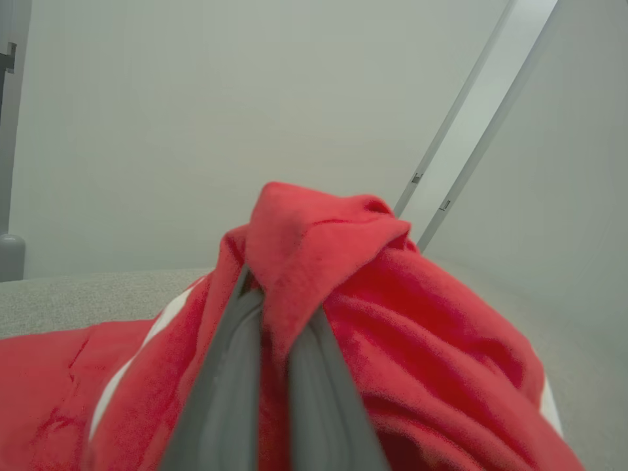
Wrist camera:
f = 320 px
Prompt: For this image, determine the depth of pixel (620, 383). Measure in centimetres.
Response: Looks like 54.6 cm.

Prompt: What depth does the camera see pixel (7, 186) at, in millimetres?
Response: Looks like 384 mm.

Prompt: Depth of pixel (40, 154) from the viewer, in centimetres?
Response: Looks like 39.2 cm.

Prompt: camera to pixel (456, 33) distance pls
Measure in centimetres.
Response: Estimated at 87.0 cm.

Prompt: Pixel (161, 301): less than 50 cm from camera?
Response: yep

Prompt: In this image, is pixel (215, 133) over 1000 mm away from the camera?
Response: nope

